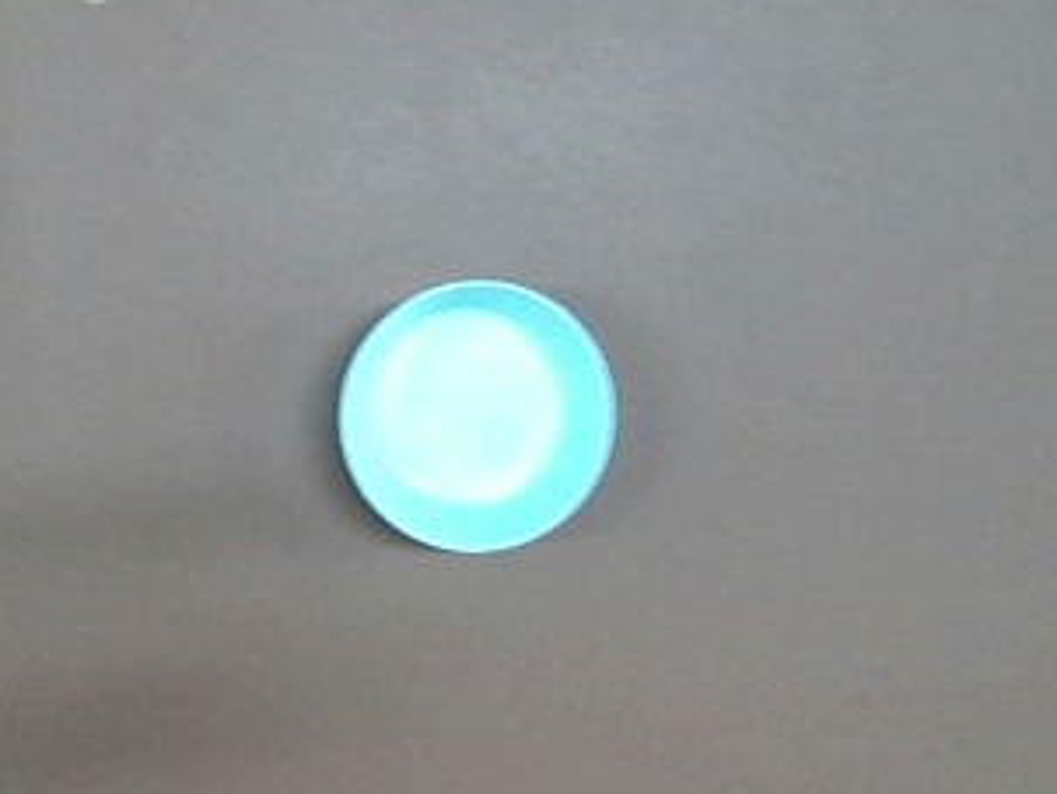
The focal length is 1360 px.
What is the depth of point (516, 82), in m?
0.61
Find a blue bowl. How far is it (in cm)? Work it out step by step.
Position in the image: (474, 400)
Endpoints: (341, 416), (614, 416)
Apparent span = 614 - 341 = 273 px
Physical span ~ 12.3 cm
Depth = focal length * physical span / apparent span = 1360 * 12.3 / 273 = 61.3 cm
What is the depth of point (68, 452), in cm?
62.9
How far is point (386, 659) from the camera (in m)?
0.65
